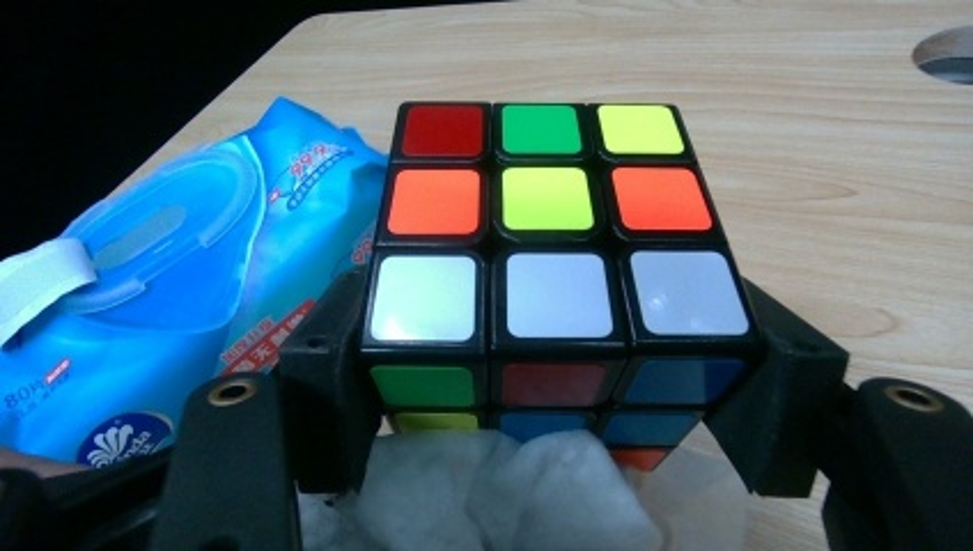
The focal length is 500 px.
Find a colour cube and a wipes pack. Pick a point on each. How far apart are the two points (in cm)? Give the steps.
Colour cube: at (558, 315), depth ≈ 7.3 cm
Wipes pack: at (207, 253), depth ≈ 21.0 cm
Gap across the image ≈ 12.9 cm
Depth gap = 21.0 - 7.3 = 13.7 cm
Straight-line distance = √(gap across the image² + depth gap²) = √(12.9² + 13.7²) = 18.8 cm
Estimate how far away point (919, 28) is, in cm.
26.3
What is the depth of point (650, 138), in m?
0.092
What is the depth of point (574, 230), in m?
0.081
